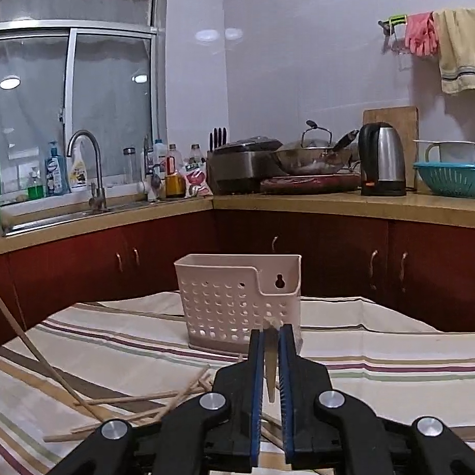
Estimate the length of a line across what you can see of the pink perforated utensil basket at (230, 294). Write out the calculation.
Actual size ≈ 15.2 cm
Edges: (237, 255), (237, 352)
Apparent size = 352 - 255 = 97 px
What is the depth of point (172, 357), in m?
0.473
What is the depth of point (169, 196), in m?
1.502
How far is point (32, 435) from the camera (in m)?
0.269
